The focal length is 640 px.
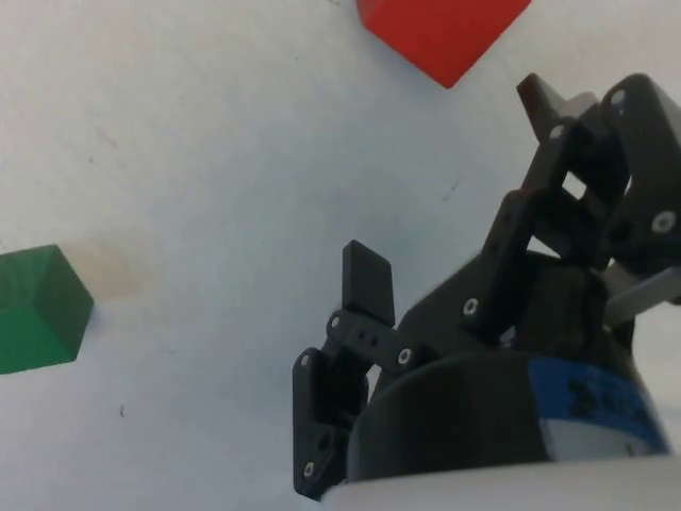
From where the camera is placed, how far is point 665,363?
504mm

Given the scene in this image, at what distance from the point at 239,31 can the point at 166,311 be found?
196mm

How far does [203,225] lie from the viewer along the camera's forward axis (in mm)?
378

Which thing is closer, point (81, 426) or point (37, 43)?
point (37, 43)

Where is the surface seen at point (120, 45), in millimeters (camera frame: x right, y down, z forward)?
(-103, -103, 303)

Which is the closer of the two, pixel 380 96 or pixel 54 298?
pixel 380 96

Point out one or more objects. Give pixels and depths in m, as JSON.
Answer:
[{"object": "red block", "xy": [442, 32], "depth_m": 0.256}]

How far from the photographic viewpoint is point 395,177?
1.198 feet

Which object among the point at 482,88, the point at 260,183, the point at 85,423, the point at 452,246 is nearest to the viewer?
the point at 482,88

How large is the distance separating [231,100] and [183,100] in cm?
2.4

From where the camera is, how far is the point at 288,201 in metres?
0.371

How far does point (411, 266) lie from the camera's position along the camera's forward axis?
1.356 ft

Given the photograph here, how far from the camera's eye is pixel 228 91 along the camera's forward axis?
1.057ft

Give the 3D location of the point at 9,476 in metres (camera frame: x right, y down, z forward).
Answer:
(-0.276, 0.173, 0.539)

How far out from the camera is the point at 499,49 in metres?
0.319

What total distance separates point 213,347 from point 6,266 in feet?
0.462

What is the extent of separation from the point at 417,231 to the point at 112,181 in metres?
0.177

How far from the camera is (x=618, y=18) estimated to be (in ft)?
1.027
